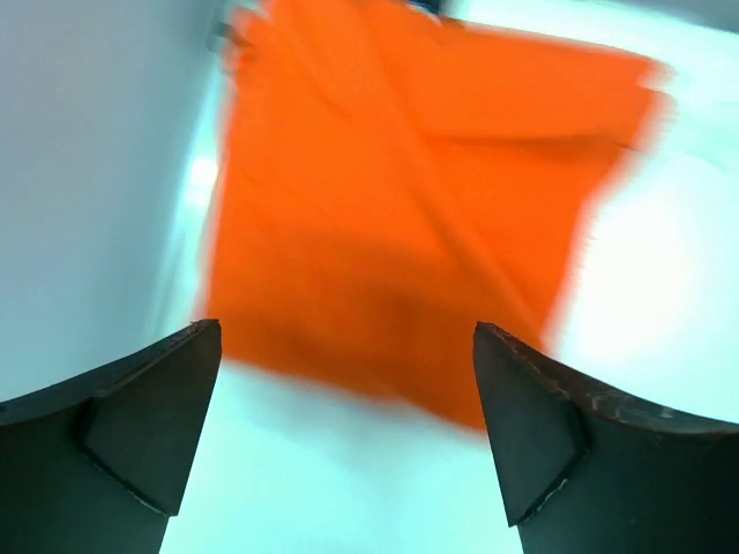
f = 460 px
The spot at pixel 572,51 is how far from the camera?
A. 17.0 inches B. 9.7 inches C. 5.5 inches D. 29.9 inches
B
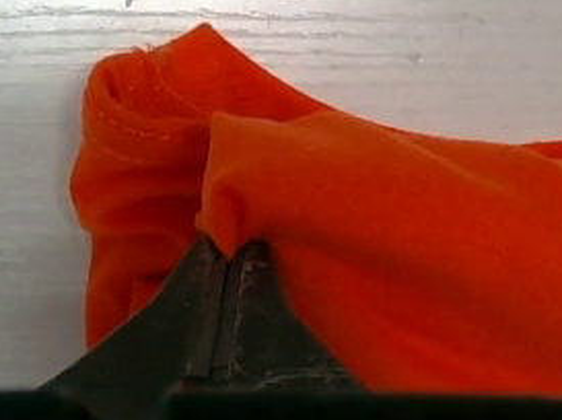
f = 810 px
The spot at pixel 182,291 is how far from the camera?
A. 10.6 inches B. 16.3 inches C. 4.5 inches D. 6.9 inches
C
